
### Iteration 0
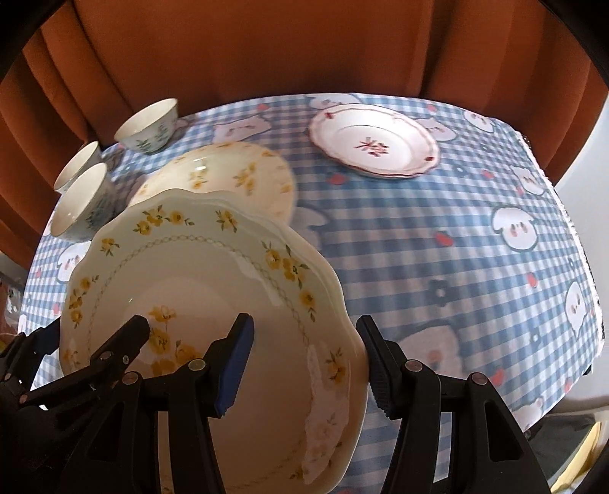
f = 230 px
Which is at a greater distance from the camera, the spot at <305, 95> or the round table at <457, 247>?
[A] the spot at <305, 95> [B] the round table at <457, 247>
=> A
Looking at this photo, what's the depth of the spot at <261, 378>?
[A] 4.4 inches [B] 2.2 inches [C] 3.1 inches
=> A
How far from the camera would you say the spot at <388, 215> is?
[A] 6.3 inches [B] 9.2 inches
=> B
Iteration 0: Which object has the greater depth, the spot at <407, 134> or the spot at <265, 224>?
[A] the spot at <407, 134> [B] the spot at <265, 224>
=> A

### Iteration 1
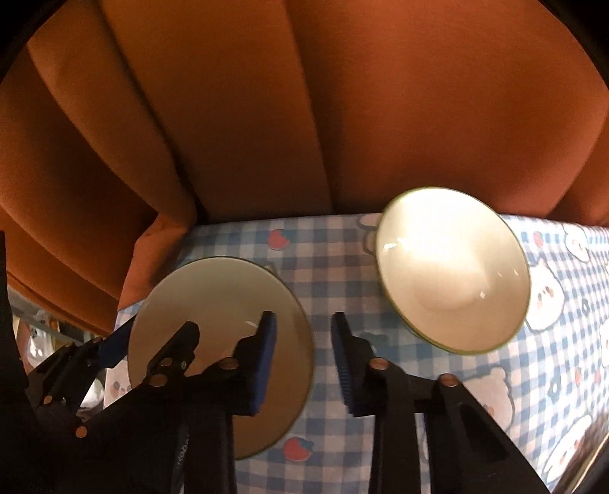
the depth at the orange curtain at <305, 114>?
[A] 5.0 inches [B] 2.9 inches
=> A

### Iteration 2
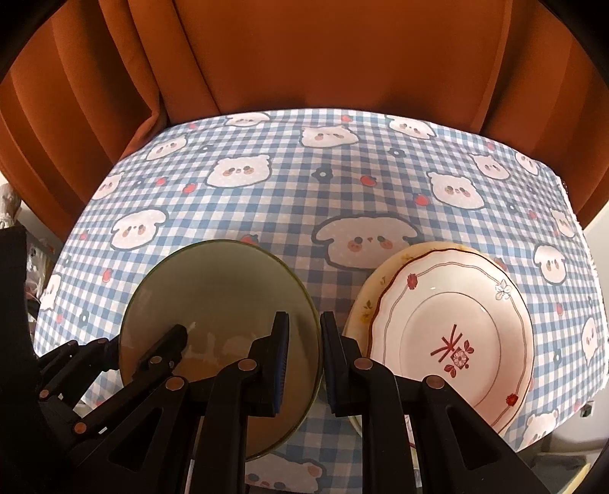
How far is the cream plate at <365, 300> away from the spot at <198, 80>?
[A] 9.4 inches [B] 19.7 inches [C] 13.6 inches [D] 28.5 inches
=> B
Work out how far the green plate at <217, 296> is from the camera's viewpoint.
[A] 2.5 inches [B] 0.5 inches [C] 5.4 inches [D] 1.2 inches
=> C
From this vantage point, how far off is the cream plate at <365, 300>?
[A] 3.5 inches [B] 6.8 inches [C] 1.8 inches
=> B

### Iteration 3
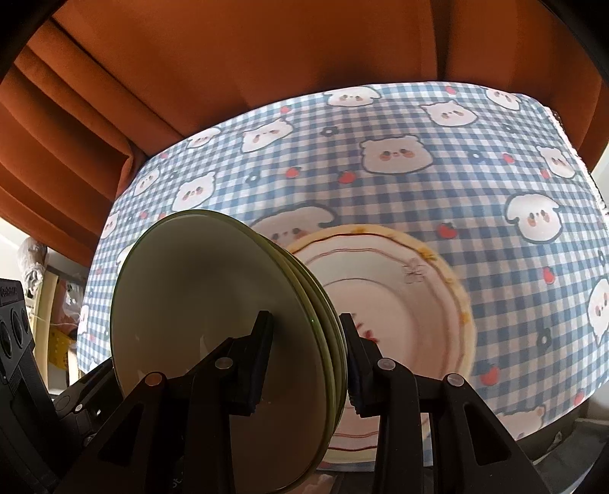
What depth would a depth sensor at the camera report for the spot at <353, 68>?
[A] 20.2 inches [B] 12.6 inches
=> B
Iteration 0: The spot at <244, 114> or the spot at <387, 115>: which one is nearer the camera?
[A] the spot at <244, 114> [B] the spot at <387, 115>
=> B
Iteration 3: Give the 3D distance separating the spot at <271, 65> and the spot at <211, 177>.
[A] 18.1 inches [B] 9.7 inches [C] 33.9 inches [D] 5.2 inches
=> B
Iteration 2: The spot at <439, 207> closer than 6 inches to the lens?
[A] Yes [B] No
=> B
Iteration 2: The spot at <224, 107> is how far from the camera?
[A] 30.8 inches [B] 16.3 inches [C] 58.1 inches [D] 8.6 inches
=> B
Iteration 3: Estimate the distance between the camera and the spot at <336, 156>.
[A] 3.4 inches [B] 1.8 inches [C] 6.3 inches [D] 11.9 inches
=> D
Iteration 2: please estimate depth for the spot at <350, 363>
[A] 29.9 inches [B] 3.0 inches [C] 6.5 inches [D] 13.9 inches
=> B
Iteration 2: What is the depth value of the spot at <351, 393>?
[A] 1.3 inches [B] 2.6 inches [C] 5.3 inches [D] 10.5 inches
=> B
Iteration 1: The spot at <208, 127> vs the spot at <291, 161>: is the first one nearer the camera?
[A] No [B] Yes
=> B
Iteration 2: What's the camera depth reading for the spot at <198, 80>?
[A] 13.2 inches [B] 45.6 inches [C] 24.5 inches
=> A
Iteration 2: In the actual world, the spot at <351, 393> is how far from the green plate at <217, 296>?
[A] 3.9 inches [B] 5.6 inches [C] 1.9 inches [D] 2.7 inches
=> A
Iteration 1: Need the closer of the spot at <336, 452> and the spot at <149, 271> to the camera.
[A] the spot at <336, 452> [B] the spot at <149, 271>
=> A
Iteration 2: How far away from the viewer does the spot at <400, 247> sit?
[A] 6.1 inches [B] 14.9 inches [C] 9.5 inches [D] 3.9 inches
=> C
